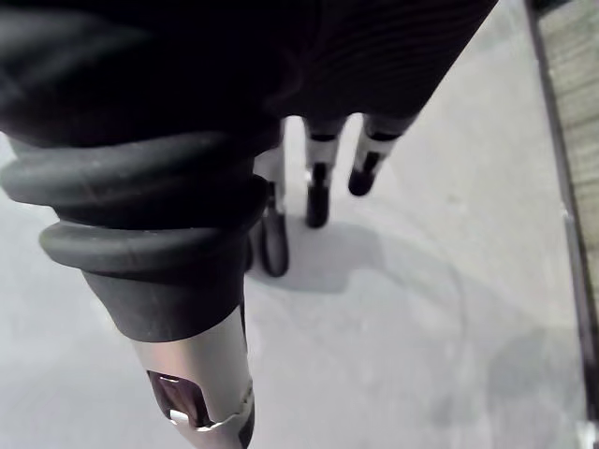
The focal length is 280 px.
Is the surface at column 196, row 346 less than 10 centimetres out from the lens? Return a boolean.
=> true
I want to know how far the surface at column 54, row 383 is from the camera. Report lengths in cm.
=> I'd say 9.1 centimetres.
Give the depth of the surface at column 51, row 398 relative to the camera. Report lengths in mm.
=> Maybe 90 millimetres.
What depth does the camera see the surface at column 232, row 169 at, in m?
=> 0.053 metres, roughly.
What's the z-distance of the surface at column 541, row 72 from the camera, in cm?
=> Around 55.1 centimetres.
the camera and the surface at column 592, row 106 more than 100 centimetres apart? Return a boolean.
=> false
